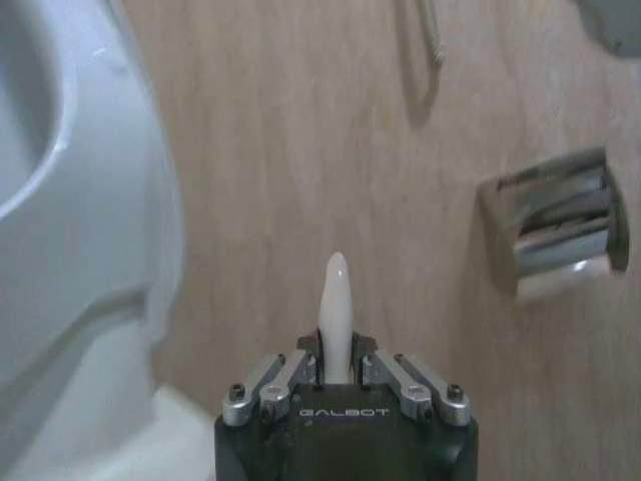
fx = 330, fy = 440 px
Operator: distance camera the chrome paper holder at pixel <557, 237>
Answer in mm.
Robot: About 421 mm
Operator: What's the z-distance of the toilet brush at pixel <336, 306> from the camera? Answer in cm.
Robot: About 18.6 cm
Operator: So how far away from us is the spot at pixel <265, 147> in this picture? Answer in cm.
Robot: About 57.2 cm
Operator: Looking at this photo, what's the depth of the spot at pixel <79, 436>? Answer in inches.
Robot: About 9.0 in
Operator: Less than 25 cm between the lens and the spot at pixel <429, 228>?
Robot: No
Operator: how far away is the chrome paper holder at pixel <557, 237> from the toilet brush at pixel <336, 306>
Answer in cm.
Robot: About 37.8 cm
